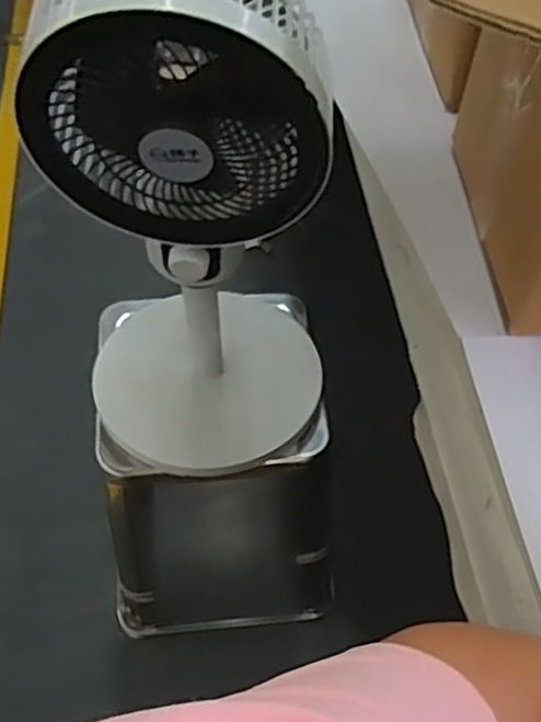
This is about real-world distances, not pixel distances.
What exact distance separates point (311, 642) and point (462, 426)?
722 mm

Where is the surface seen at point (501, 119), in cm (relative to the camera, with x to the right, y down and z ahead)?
(17.6, -17.9, 57.1)

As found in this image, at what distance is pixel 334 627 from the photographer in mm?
1104

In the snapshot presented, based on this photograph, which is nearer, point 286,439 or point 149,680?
point 286,439

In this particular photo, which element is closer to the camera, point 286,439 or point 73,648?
point 286,439

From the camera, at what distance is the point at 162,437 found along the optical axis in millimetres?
832

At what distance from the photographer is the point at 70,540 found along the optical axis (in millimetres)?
1320

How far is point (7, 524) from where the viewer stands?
49.09 inches

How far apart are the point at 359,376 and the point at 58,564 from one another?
0.817 meters

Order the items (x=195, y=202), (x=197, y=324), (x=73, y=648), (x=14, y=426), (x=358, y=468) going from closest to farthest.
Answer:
(x=195, y=202) → (x=197, y=324) → (x=73, y=648) → (x=14, y=426) → (x=358, y=468)

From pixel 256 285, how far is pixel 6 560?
2.759ft

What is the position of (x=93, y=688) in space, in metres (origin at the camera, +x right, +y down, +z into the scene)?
(-0.325, 0.596, 1.221)

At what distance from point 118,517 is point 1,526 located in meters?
0.456

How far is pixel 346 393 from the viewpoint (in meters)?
1.721

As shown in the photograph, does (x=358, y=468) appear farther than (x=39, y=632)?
Yes

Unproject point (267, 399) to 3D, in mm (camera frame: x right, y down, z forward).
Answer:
(-4, 50, 864)

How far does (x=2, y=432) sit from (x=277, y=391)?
0.714 meters

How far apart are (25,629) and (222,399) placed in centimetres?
65.5

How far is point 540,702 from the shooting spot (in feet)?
0.974

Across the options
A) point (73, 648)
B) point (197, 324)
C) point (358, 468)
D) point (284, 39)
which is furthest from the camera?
point (358, 468)

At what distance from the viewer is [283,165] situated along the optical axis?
55.2cm

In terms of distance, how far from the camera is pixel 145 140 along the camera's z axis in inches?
20.72

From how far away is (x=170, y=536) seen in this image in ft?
3.902
